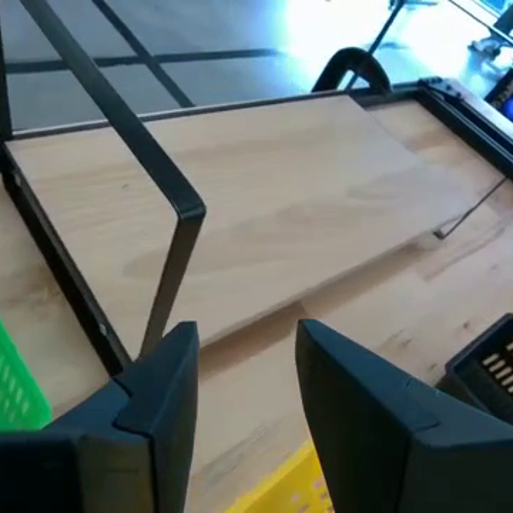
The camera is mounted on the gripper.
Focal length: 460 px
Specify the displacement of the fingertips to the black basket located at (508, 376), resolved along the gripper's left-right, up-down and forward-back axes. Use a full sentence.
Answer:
To land the fingertips on the black basket, translate the gripper 9.7 inches right, 6.6 inches down and 9.2 inches forward.
